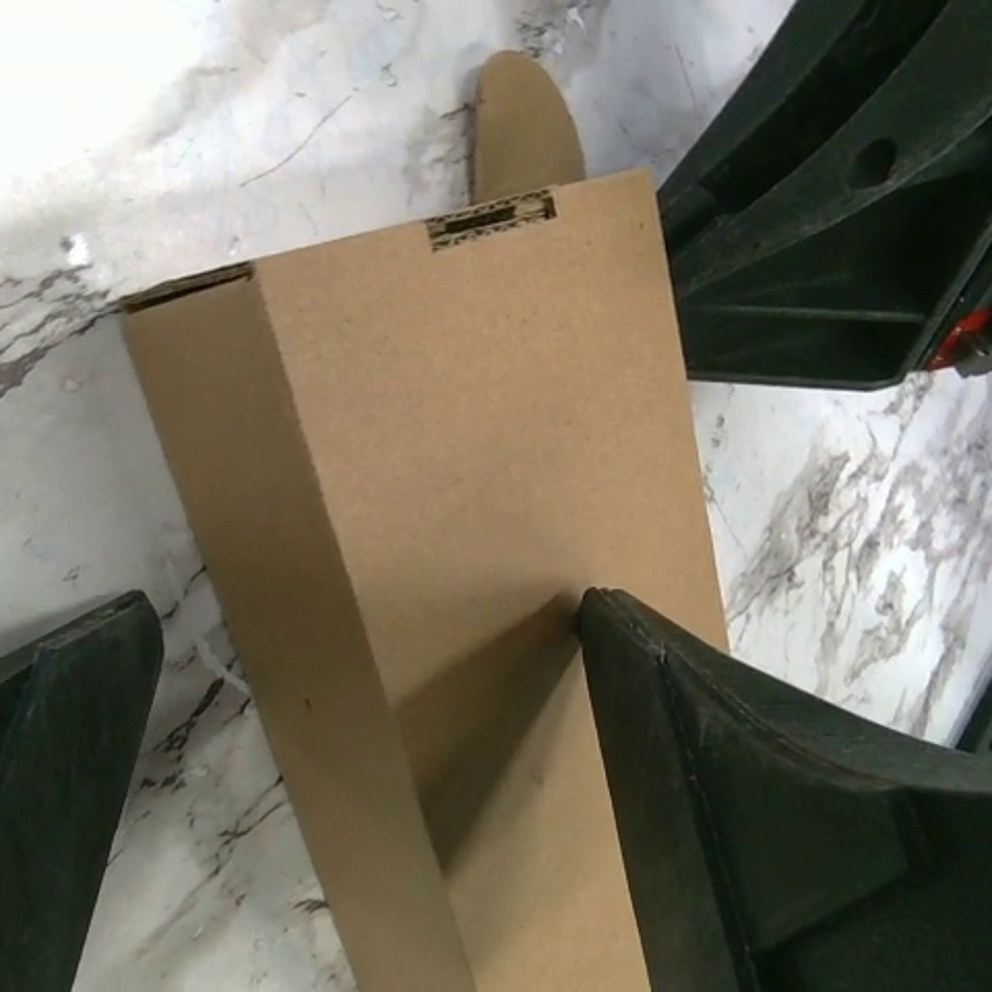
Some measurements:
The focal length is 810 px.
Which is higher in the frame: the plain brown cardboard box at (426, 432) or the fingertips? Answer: the plain brown cardboard box at (426, 432)
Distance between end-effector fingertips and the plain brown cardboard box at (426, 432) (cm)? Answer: 4.0
